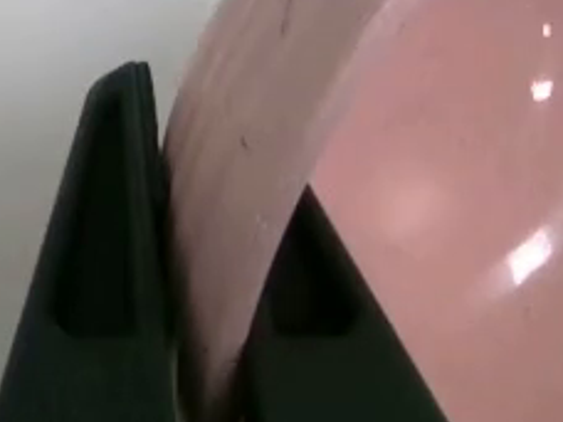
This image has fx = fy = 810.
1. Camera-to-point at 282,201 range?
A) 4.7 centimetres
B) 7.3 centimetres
B
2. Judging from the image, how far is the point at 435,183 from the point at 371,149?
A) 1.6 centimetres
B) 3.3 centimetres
A
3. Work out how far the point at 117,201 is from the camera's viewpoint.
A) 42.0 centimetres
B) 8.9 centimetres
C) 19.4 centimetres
B
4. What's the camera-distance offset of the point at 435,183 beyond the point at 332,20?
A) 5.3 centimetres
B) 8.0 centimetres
B
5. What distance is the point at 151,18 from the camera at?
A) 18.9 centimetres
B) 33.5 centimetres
B
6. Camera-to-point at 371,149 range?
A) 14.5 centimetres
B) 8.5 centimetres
A
